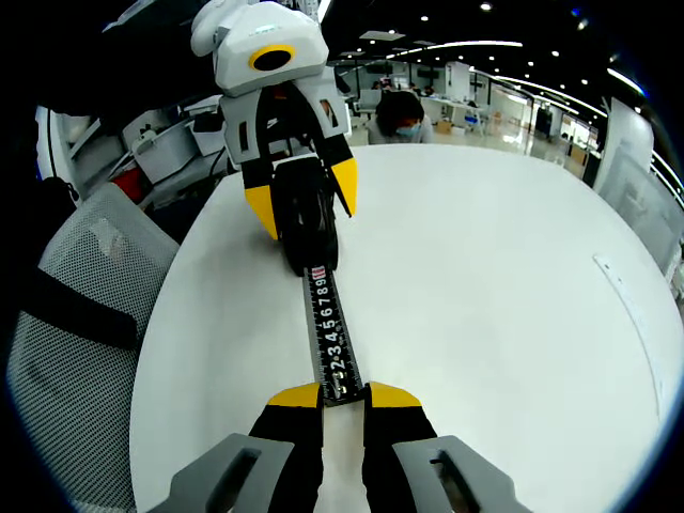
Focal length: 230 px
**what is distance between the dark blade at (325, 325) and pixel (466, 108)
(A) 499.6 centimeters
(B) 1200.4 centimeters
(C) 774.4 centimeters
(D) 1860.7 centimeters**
A

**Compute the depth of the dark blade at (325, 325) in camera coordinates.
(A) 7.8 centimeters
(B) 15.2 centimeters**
B

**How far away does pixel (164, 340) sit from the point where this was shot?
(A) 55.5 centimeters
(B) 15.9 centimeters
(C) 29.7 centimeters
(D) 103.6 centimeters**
B

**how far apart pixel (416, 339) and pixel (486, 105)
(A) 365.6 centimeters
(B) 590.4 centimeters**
B

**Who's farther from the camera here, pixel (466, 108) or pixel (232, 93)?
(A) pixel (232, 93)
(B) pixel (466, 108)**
B

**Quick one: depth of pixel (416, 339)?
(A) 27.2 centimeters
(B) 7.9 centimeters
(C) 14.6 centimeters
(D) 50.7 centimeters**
C

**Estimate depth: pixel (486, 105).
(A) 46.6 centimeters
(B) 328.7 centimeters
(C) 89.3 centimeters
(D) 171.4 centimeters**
B

